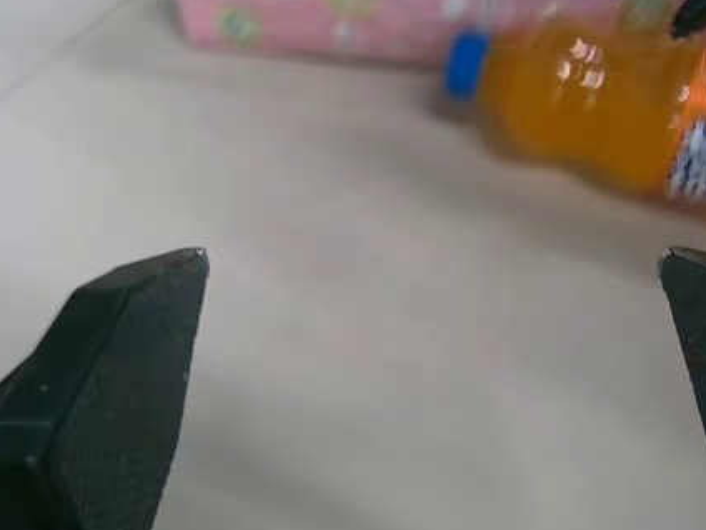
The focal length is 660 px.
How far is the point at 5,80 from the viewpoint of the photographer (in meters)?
0.31

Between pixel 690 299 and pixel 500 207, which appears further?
pixel 500 207

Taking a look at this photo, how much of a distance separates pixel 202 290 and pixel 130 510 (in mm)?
39

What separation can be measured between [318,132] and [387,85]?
41 millimetres

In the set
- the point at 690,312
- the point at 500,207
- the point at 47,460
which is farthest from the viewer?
the point at 500,207

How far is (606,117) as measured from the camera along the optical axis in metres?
0.22

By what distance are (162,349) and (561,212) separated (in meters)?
0.20

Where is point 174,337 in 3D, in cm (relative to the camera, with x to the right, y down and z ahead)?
(-2.3, 1.0, 8.8)

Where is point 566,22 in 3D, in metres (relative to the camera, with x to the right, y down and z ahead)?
(0.082, -0.093, 0.245)

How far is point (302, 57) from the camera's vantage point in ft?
1.01

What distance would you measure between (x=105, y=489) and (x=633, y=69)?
217mm

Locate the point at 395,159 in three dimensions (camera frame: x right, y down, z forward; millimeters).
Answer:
(18, -44, 269)

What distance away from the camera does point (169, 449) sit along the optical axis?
85 mm

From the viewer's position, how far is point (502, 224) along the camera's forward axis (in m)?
0.25

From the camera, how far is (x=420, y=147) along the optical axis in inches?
10.71

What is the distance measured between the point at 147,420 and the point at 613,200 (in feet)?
0.71

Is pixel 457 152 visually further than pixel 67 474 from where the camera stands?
Yes

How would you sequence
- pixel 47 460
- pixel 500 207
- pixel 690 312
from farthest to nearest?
pixel 500 207
pixel 690 312
pixel 47 460

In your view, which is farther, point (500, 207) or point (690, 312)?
point (500, 207)

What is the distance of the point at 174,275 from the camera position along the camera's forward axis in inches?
3.53

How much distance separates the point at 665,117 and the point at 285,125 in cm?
15.0

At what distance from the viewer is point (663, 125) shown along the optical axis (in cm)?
21.4

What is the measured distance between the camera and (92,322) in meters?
0.07
